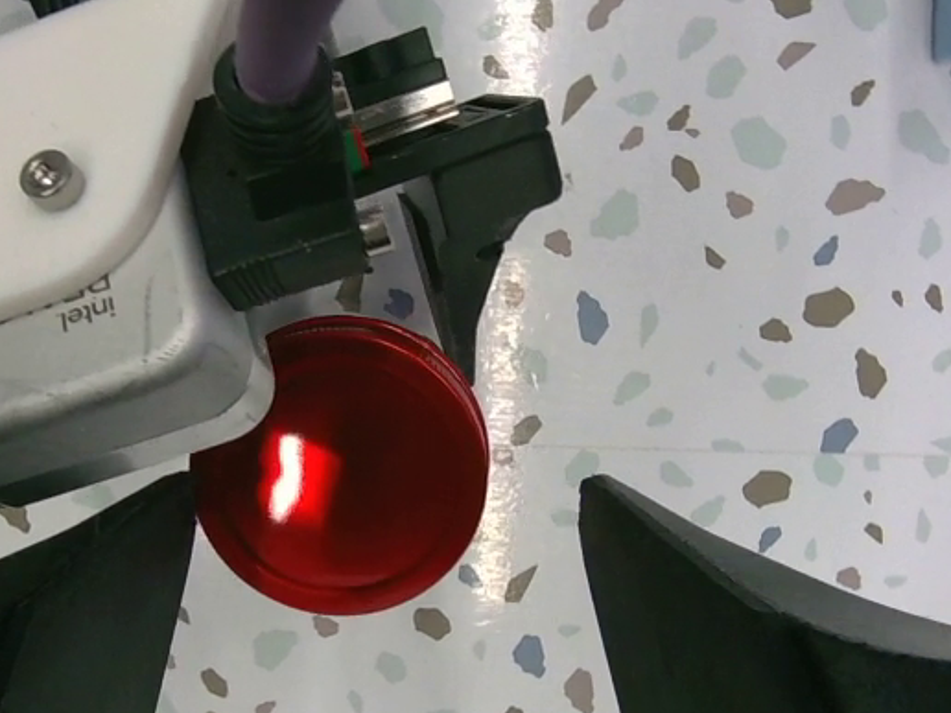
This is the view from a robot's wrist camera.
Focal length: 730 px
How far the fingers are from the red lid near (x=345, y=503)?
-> 8 mm
